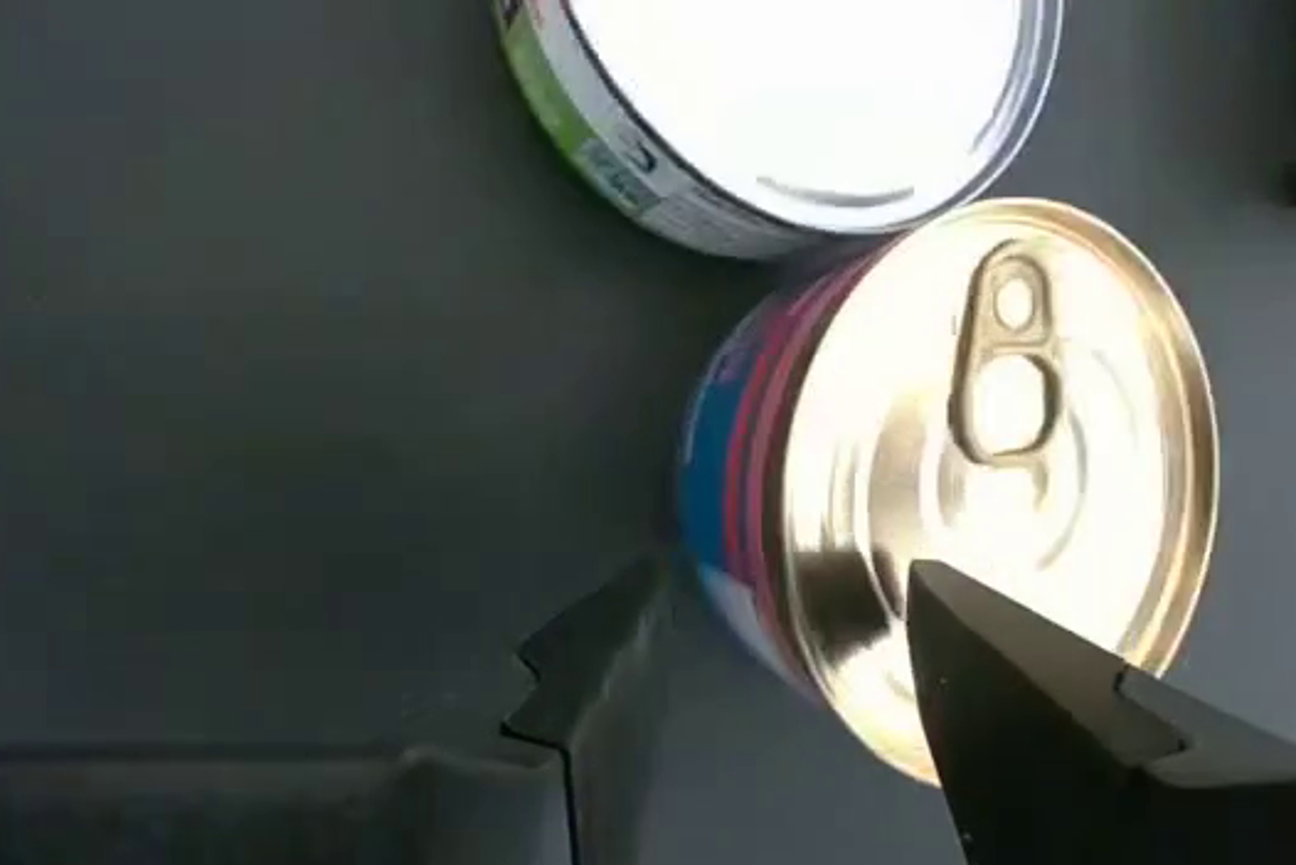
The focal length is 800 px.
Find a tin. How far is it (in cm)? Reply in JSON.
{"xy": [774, 124], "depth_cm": 11.0}
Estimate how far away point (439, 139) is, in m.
0.122
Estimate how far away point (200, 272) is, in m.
0.108
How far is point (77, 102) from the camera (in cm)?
10.2
